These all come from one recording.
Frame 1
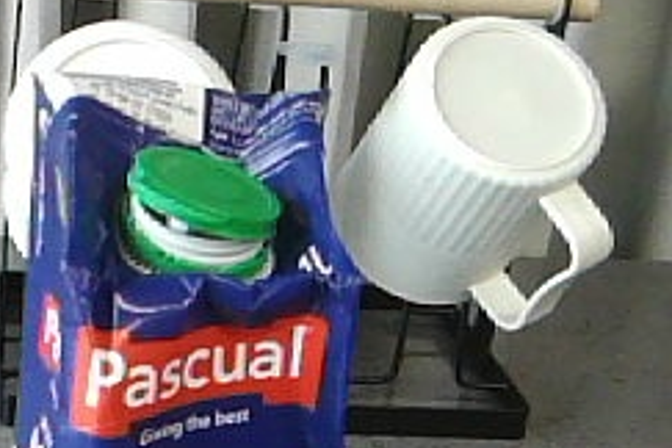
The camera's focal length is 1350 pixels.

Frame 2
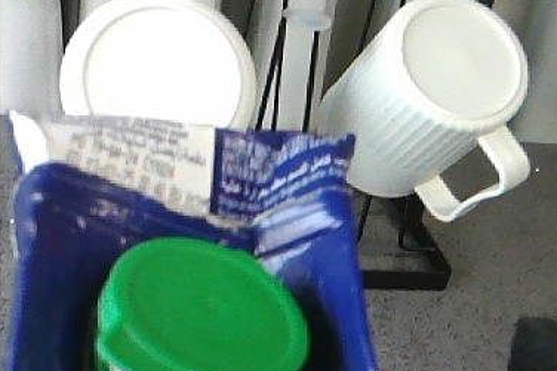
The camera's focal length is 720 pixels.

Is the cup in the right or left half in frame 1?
right
